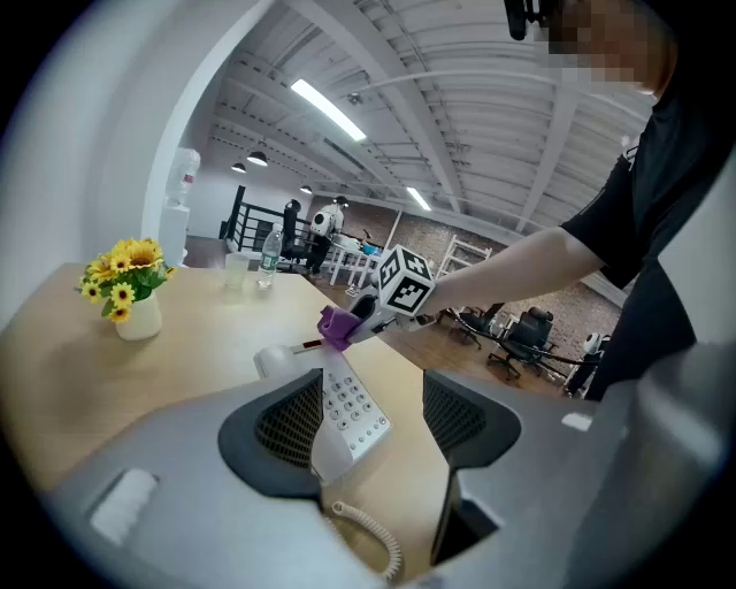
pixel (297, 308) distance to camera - 2 feet
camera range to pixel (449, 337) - 10 feet
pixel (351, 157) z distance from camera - 13 feet
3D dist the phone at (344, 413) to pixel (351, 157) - 17 feet
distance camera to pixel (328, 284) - 11 feet
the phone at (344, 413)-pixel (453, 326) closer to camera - the phone at (344, 413)
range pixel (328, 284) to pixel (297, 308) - 9 feet
